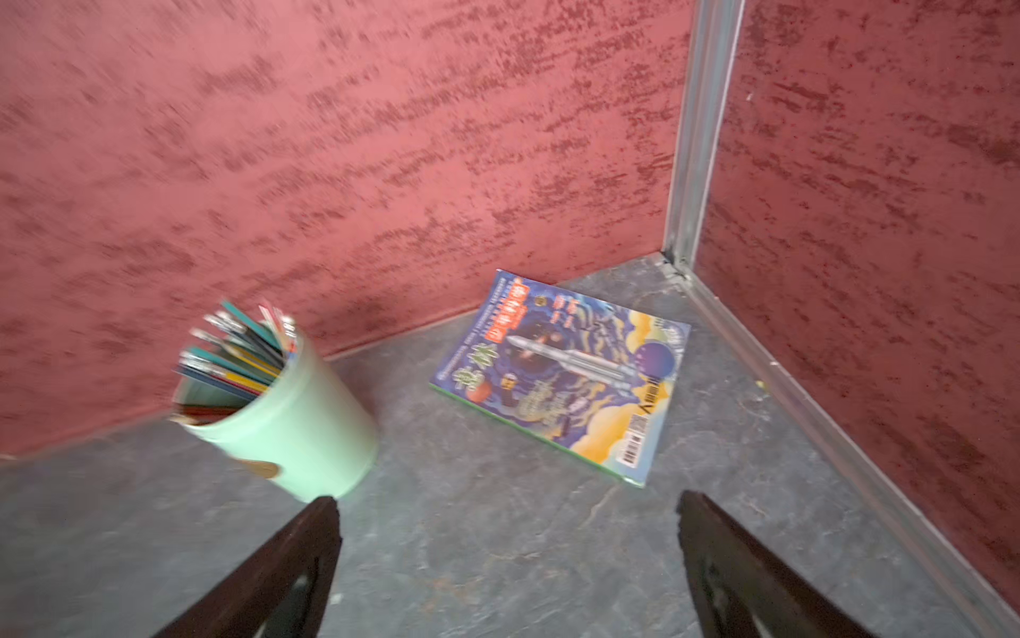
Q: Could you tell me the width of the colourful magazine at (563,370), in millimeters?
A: 252 mm.
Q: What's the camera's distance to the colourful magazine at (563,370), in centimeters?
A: 41 cm.
